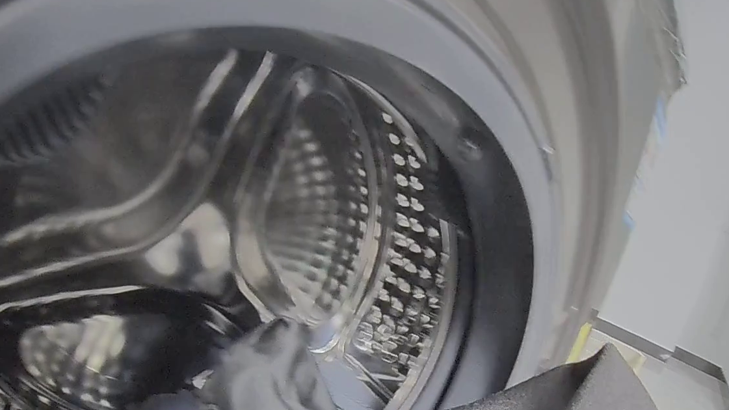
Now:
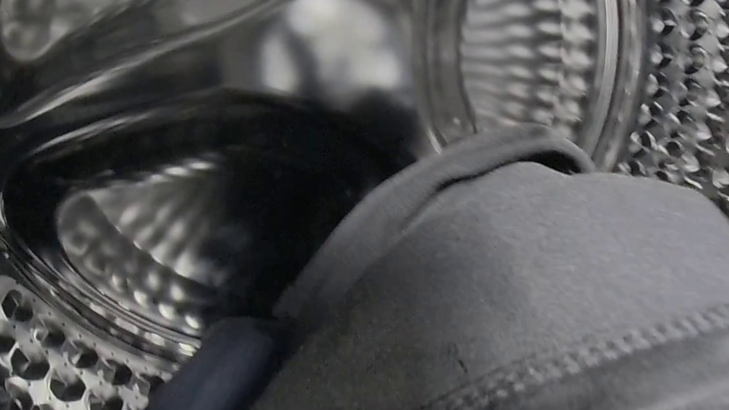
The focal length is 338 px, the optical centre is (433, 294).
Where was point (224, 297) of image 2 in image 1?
[131, 386]
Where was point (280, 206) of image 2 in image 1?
[160, 335]
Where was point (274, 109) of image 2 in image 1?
[154, 288]
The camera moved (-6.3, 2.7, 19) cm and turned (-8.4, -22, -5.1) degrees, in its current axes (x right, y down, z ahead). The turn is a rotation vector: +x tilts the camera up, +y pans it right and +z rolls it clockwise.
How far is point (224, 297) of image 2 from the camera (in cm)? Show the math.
Same point in image 1: (131, 386)
Lens distortion: too large to triangulate
Estimated depth: about 22.7 cm
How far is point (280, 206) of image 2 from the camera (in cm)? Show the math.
Same point in image 1: (160, 335)
Lens distortion: too large to triangulate
Estimated depth: about 19.6 cm
